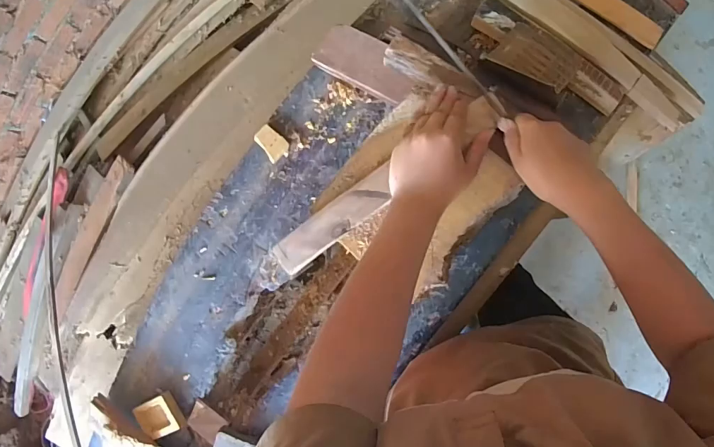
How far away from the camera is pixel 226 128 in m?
0.989

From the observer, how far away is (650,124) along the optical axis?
67.2 cm

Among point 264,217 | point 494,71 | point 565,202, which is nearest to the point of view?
point 565,202

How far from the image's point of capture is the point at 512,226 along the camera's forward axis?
58.6cm

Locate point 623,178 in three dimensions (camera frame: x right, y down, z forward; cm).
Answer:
(82.0, -14.8, 116.0)

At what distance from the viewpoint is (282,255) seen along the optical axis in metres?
0.480

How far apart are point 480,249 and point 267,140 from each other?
1.153 ft

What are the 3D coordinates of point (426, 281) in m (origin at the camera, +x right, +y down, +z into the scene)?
(0.073, 0.061, 0.451)

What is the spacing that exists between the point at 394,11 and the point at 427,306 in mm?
450

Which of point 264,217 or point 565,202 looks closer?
point 565,202

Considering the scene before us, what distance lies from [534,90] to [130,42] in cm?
119.3

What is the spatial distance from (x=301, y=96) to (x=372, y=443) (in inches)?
20.22

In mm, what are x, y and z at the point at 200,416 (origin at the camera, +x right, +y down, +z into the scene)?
(-288, 321, 666)

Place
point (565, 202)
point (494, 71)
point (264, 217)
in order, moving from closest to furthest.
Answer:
point (565, 202) → point (494, 71) → point (264, 217)

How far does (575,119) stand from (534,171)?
284 mm

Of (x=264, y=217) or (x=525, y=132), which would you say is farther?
(x=264, y=217)

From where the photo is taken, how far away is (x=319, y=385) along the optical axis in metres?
0.305

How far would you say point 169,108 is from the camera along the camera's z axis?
115.6 cm

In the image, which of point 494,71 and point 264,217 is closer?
point 494,71

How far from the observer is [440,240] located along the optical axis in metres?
0.454

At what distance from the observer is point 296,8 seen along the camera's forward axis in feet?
3.147

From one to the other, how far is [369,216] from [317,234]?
61mm

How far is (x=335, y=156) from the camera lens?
24.92 inches
